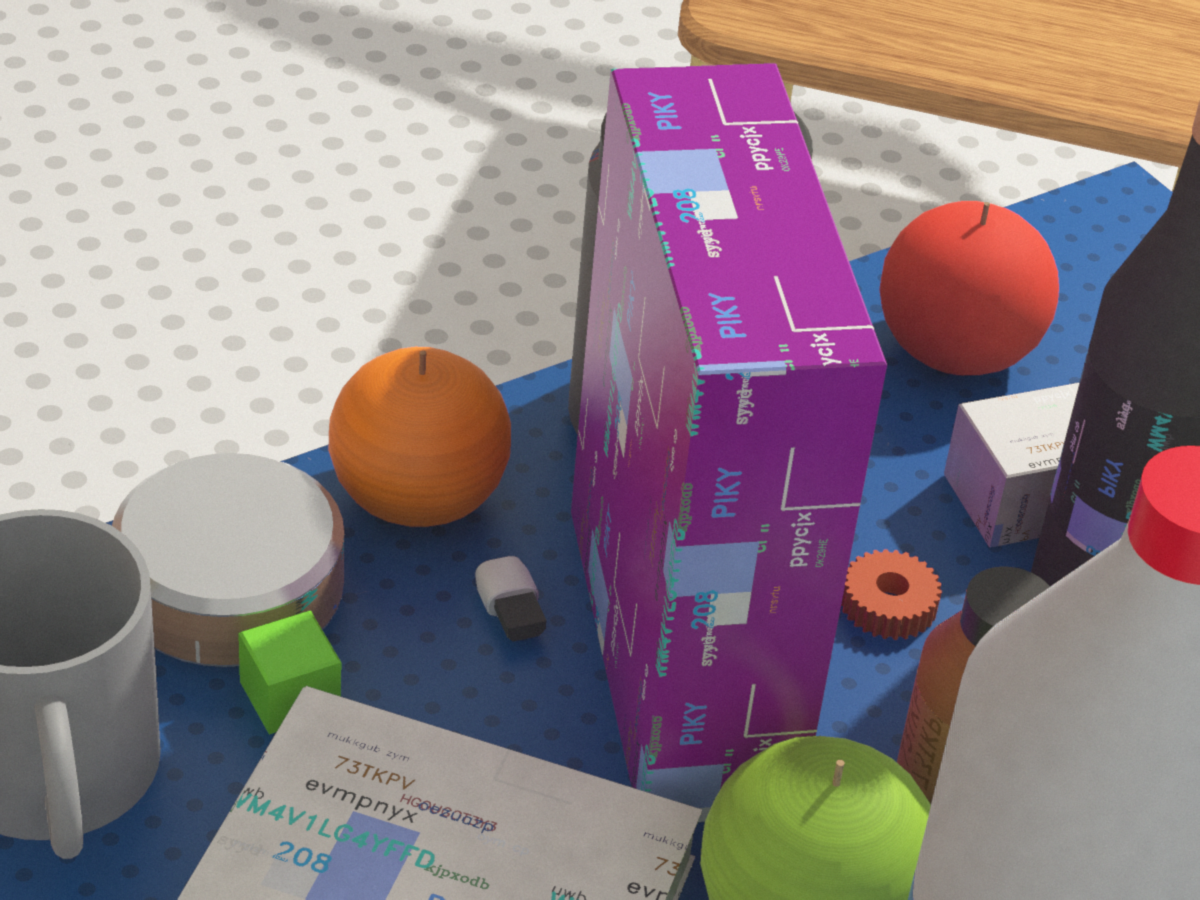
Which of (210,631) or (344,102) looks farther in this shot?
(344,102)

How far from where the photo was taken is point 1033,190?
2575mm

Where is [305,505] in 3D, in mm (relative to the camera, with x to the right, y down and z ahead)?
(-109, 21, 974)

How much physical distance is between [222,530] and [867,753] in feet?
0.843

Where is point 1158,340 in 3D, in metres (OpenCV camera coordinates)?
(0.193, -0.038, 0.908)

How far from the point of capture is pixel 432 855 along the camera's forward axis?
0.869 metres

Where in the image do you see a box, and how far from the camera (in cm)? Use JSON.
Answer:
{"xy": [717, 424], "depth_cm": 79.1}

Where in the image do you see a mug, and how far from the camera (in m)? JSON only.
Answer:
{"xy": [80, 699], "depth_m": 0.854}

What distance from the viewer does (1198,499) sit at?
1.969ft

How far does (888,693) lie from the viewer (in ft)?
3.191

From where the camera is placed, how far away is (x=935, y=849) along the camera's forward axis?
0.680m

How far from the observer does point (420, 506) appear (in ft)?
3.238

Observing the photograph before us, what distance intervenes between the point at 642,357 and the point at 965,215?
266 mm

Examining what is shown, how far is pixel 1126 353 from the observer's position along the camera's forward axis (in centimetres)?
91.9

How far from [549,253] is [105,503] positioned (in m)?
0.513

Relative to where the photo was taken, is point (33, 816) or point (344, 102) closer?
point (33, 816)

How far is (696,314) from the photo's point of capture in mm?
796

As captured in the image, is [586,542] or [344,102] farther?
[344,102]

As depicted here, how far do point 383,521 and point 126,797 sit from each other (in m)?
0.169
